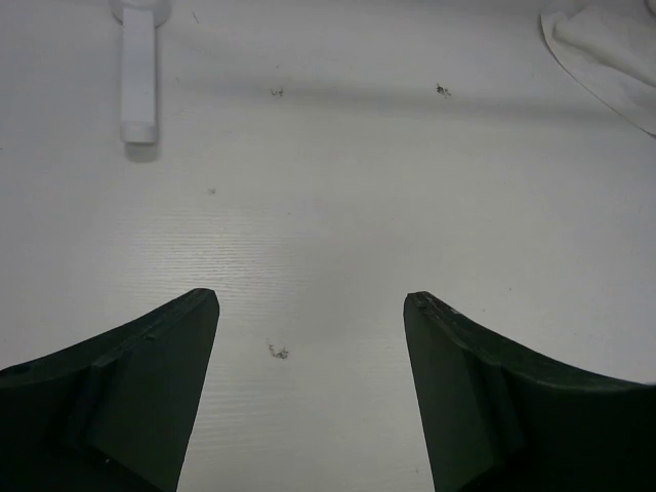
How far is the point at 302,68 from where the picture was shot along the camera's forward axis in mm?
442

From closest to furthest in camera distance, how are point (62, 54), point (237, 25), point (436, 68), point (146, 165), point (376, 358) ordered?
point (376, 358) → point (146, 165) → point (62, 54) → point (237, 25) → point (436, 68)

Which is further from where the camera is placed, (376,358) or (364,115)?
(364,115)

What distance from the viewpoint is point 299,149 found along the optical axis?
0.41 m

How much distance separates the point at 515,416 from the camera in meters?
0.07

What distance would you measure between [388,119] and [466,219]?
13.8cm

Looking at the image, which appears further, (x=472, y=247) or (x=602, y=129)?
(x=602, y=129)

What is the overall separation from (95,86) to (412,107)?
0.33 m

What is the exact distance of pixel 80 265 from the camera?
0.33 m

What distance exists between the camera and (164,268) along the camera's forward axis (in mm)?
341

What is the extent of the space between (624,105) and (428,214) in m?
0.33

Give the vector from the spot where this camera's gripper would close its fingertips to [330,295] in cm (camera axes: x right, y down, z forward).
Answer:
(1.1, 2.2, 21.0)

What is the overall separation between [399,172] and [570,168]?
214mm

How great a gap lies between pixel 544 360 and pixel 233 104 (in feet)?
1.30

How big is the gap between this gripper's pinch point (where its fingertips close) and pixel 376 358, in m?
0.22

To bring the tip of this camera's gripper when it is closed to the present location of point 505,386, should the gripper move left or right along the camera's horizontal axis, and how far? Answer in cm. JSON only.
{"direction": "right", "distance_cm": 3.7}

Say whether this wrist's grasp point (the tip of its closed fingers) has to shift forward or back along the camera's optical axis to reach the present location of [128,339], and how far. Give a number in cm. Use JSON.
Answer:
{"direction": "back", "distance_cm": 5.8}

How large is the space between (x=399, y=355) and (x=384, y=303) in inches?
1.84

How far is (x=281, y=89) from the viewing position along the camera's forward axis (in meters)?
0.43

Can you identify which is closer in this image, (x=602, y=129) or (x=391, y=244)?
(x=391, y=244)

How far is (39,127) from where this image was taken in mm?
364

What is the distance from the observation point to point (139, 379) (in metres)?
0.09

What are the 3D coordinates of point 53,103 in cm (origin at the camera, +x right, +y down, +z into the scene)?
(-25.6, -14.1, 37.5)

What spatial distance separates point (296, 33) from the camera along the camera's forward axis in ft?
1.50

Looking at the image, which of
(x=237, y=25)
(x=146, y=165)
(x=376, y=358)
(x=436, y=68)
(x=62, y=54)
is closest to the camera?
(x=376, y=358)

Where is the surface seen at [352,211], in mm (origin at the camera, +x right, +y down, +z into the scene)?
(27, -40, 392)

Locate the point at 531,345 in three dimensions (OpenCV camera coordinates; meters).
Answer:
(0.197, 0.089, 0.377)
